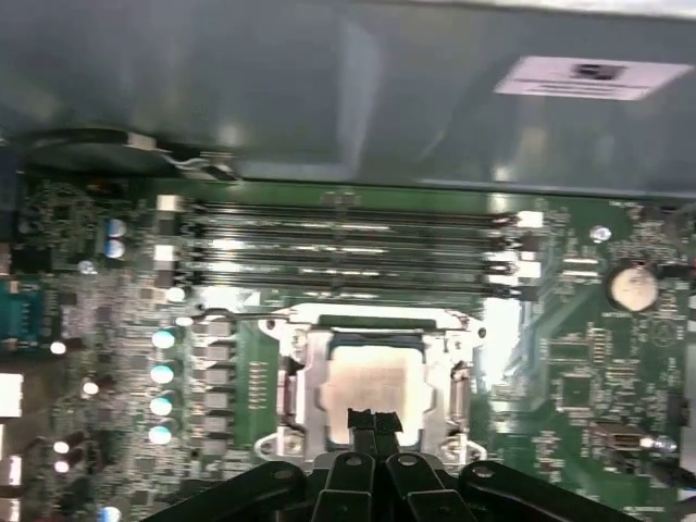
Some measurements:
<question>What's the distance to the spot at (521, 481) from the camera position? Report lengths in millimeters.</question>
<answer>104 mm.</answer>
<question>Along the viewing direction, how far away is the green board located at (566, 359)? Report lengths in millimeters.</question>
<answer>197 mm.</answer>
<question>Is the spot at (134, 211) more distant from the camera than 440 mm? Write 1 for yes and 0 for no.</question>
<answer>0</answer>
<question>How far are the green board located at (566, 359) and the spot at (521, 481) from each other? Report lengths in millimeters.</question>
<answer>110 mm.</answer>
<question>What's the distance from my viewpoint to the chip located at (369, 377)? Report lengths in millimeters.</question>
<answer>187 mm.</answer>
<question>Check whether the distance from the camera to the spot at (307, 30) is below 100 mm. Write 1 for yes and 0 for no.</question>
<answer>1</answer>
